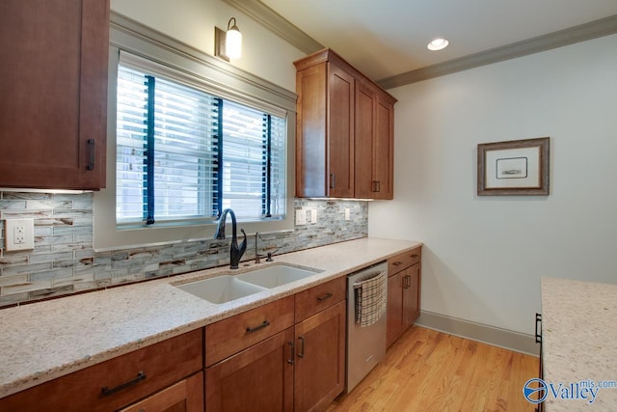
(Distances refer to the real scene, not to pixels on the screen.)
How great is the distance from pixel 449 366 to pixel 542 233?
137 cm

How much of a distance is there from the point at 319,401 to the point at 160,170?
161 centimetres

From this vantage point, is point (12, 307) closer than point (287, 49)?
Yes

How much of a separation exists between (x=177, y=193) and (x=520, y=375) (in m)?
2.82

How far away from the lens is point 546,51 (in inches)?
96.3

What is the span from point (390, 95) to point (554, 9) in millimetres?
1418

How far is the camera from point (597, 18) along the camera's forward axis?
2.18 metres

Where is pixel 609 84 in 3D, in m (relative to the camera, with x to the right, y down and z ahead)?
(2.33, -0.94, 2.22)

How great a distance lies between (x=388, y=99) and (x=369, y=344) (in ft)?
7.91

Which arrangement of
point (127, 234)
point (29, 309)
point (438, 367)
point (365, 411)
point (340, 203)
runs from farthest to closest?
point (340, 203)
point (438, 367)
point (365, 411)
point (127, 234)
point (29, 309)

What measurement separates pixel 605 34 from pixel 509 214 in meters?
1.54

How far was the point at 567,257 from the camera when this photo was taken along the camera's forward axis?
237 cm

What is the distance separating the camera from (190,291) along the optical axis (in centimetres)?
161

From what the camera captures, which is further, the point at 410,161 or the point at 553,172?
the point at 410,161

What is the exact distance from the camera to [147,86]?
5.15 feet

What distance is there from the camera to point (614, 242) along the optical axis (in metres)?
2.20

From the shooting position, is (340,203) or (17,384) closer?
(17,384)

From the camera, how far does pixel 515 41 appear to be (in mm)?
2500

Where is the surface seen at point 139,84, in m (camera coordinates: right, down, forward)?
(-0.91, -0.65, 1.54)

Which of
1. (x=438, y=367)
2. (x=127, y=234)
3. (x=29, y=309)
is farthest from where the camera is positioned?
(x=438, y=367)

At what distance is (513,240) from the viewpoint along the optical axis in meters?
2.59

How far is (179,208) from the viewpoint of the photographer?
1.74 metres

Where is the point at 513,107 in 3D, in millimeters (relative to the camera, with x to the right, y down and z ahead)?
(1843, -885, 2580)
